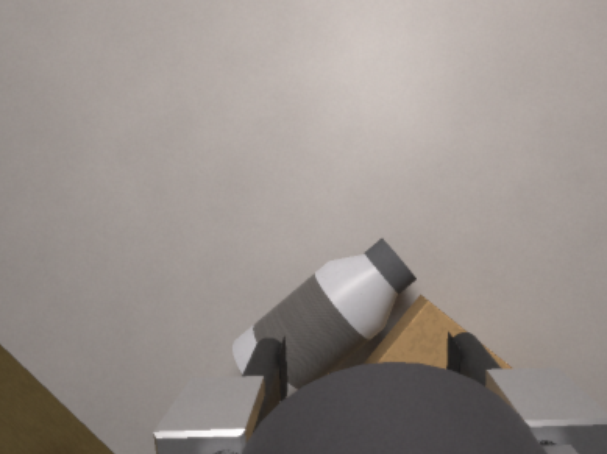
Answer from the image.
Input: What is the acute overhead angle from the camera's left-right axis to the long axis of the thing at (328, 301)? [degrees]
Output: 40
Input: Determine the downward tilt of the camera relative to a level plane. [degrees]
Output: 78
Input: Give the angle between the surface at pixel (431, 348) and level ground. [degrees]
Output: 0
